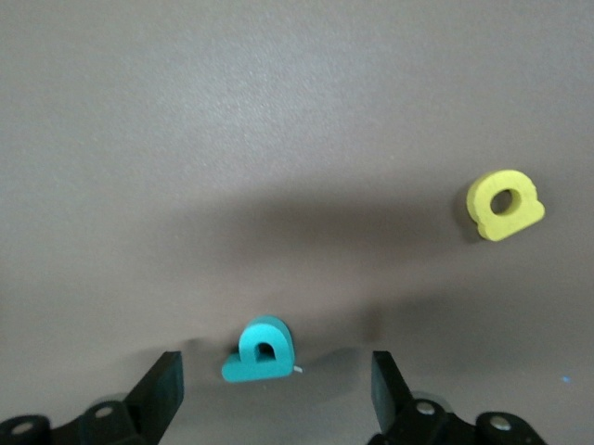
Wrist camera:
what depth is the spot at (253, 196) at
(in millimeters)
149 millimeters
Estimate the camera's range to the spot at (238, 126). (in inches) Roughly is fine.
6 inches
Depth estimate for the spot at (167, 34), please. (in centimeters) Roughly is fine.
14 centimeters
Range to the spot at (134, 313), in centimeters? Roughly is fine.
16 centimeters
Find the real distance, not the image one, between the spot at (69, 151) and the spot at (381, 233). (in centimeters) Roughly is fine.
13 centimeters
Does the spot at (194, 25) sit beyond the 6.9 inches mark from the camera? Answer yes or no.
no
